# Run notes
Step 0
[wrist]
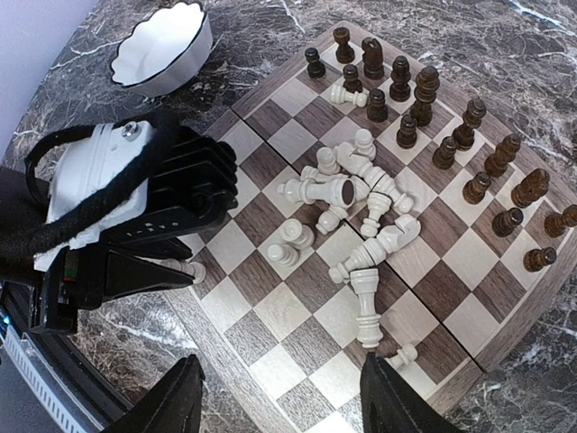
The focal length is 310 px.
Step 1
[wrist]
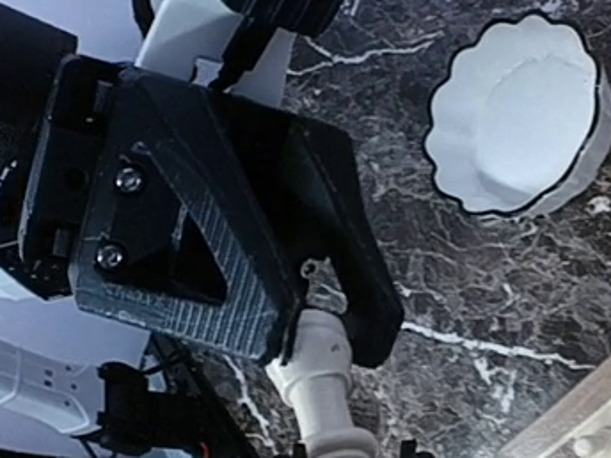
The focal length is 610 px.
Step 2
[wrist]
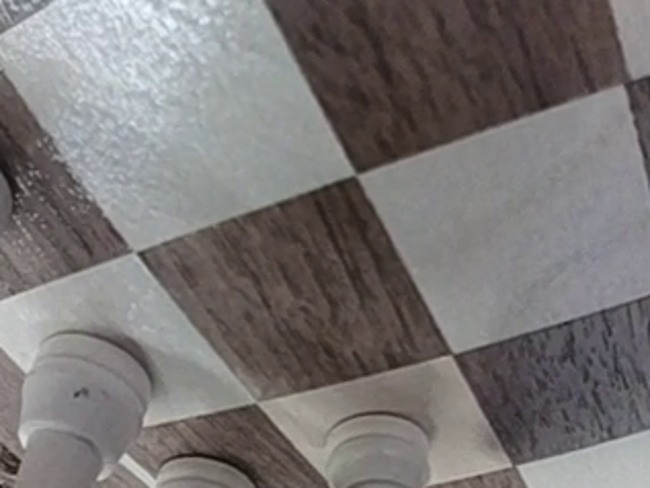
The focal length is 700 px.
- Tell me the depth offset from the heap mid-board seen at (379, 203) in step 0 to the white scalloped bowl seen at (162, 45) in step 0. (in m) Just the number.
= 0.162
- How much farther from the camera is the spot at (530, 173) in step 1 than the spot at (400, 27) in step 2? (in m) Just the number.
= 0.315
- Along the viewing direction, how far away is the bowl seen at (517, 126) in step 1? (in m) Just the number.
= 0.395
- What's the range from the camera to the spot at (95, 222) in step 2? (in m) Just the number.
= 0.082
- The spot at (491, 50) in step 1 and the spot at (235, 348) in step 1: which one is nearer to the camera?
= spot at (235, 348) in step 1
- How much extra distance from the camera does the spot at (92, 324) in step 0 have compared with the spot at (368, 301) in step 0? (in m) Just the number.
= 0.104
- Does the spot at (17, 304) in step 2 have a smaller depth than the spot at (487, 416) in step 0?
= yep
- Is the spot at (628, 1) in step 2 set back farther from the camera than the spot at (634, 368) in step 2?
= nope
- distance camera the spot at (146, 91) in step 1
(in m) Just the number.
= 0.146
